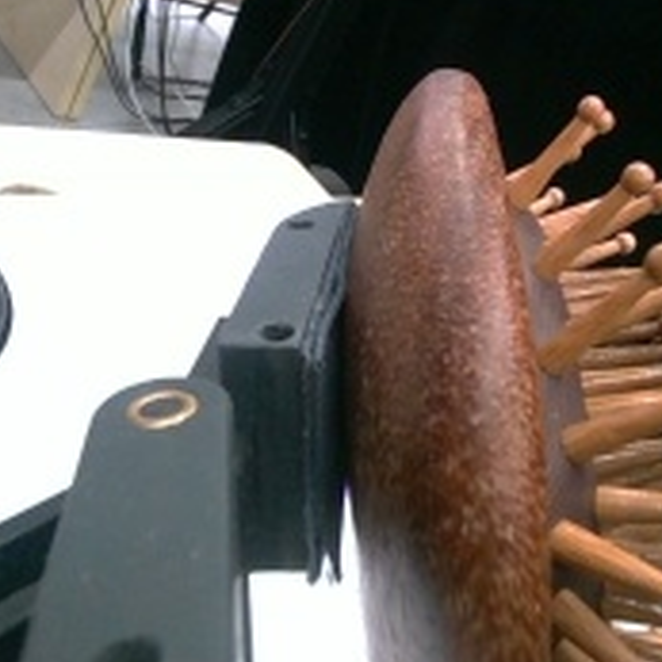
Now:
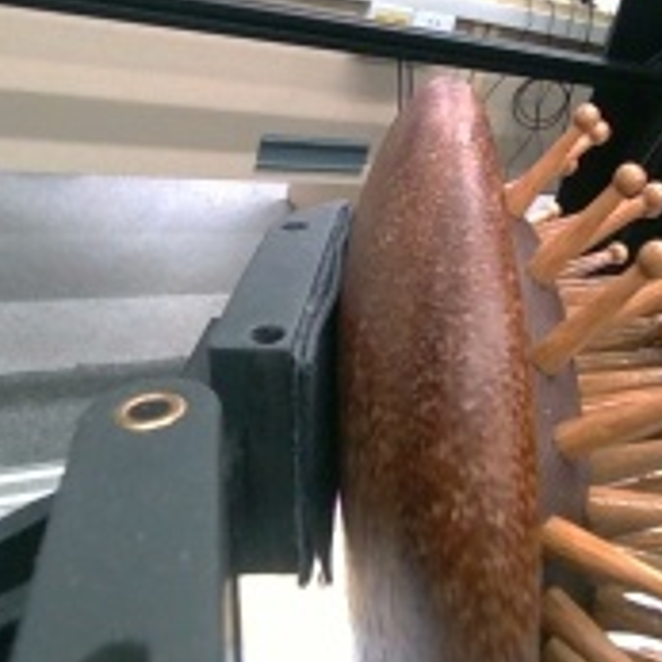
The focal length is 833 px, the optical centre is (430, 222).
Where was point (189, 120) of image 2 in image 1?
out of view
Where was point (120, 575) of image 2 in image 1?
on the gripper
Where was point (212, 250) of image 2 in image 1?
out of view
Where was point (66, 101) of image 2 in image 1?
out of view
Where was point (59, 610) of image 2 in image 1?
on the gripper
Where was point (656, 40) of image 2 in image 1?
out of view
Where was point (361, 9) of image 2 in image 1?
out of view
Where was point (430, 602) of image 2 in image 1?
on the gripper
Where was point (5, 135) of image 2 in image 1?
out of view
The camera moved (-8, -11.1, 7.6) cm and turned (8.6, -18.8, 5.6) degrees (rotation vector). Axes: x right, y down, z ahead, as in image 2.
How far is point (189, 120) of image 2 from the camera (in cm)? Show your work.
Same point in image 1: out of view, so can't triangulate
Depth: about 135.0 cm
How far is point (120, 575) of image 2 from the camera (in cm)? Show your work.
Same point in image 1: it moves with the camera, so can't triangulate
Depth: about 5.3 cm
